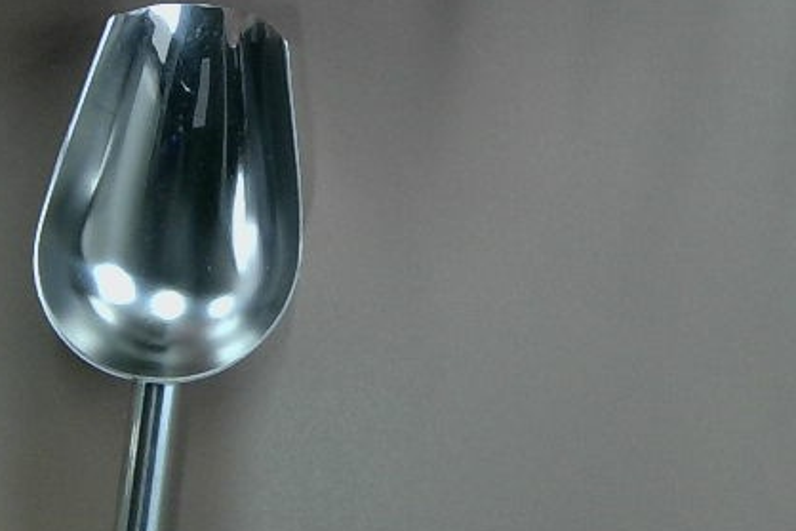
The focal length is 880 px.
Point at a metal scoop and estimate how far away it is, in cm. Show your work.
Location: (176, 223)
Edge pixels: (34, 283), (258, 346)
Apparent span = √((258 - 34)² + (346 - 283)²) = 233 px
True span ≈ 8.4 cm
Distance from the camera = focal length × true span / apparent span = 880 × 8.4 / 233 = 31.7 cm
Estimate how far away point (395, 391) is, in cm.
37.6
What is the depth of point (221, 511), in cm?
37.4
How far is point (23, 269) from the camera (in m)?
0.363
